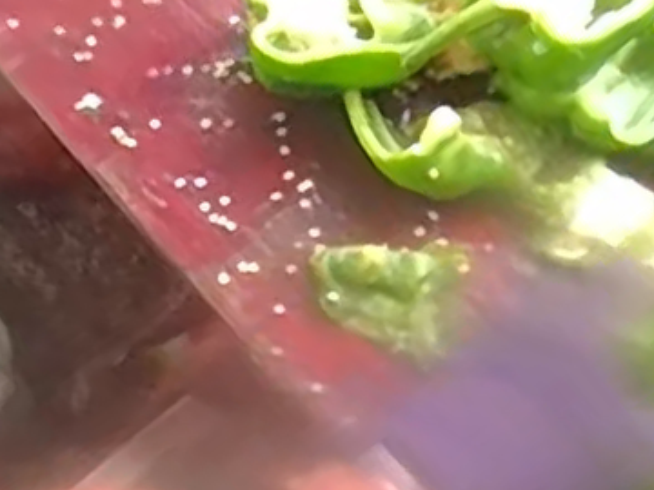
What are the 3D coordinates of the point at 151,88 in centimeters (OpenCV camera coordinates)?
(-8.2, -7.1, 50.2)

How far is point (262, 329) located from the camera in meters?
0.43

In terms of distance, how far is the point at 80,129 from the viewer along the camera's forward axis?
48.5 centimetres

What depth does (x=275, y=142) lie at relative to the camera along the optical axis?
48.8cm

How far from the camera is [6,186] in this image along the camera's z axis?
0.87 m

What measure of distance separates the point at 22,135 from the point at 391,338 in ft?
1.80

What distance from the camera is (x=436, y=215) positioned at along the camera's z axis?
46.6cm

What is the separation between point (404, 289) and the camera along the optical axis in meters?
0.44

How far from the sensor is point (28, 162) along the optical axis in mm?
882

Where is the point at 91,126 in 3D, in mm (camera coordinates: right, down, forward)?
(-107, -52, 488)

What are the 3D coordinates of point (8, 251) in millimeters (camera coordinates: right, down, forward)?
(-261, 7, 863)

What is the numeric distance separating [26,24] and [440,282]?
0.24m

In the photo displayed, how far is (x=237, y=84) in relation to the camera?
508 mm

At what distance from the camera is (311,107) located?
494 mm

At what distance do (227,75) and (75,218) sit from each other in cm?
41.0
